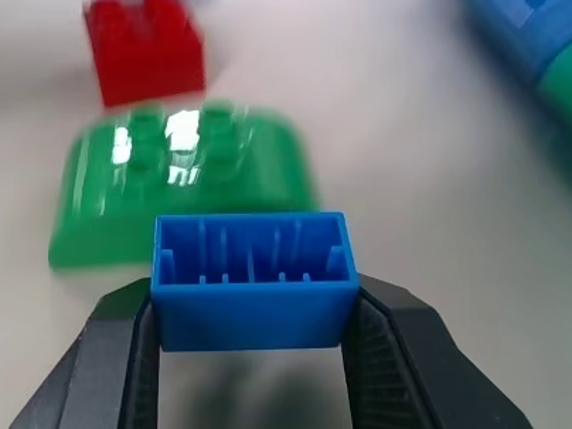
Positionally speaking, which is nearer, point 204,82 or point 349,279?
point 349,279

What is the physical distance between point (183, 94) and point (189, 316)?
100mm

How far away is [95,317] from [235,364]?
0.124ft

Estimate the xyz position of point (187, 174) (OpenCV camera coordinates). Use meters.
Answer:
(-0.021, -0.008, 0.118)

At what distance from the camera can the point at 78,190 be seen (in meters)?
0.117

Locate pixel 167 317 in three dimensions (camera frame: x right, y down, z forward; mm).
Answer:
(-19, 16, 87)

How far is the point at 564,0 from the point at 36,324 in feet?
0.445

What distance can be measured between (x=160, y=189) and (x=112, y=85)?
0.060 meters

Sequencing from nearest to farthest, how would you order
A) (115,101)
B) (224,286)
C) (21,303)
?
(224,286), (21,303), (115,101)

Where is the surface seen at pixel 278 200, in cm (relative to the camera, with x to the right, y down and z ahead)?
(-0.2, -0.3, 11.6)

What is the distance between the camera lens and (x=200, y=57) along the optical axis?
0.166m

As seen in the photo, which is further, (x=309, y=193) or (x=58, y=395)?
(x=309, y=193)

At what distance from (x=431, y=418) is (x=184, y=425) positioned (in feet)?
0.165

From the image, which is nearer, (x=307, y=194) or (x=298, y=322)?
(x=298, y=322)

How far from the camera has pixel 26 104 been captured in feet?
0.533

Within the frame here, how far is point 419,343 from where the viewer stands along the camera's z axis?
0.072 m

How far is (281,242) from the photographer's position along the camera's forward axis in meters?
0.096

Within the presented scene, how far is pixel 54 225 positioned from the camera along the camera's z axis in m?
0.117

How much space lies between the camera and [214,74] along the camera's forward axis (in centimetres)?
17.7

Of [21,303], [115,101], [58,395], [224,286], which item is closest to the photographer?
[58,395]

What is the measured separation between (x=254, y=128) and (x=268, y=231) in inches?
1.68

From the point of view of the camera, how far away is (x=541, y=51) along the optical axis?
136 mm

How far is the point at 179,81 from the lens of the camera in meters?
0.168
